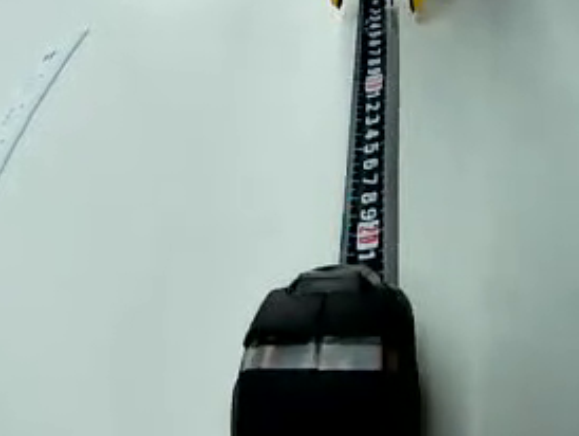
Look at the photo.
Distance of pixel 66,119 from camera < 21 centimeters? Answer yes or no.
no
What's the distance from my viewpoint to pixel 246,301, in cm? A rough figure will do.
20 centimeters
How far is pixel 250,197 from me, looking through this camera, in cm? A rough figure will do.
23 centimeters
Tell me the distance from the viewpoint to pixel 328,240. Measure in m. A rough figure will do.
0.21 meters
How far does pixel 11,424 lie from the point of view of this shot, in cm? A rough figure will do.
20 centimeters
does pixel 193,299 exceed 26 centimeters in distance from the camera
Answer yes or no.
no
